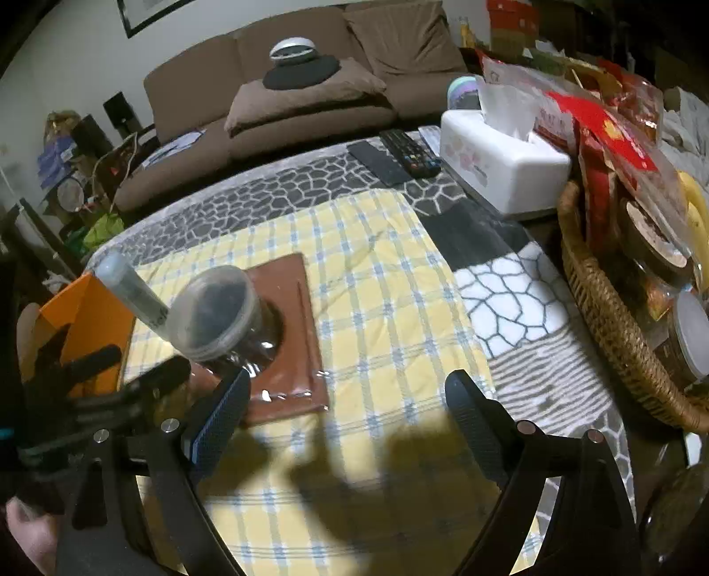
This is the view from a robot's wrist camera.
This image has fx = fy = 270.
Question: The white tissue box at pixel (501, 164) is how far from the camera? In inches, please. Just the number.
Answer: 9.0

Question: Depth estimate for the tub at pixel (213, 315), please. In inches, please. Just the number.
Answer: 7.4

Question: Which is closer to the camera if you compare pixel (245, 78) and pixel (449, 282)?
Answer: pixel (449, 282)

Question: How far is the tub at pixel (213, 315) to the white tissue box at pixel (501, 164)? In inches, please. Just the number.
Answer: 12.0

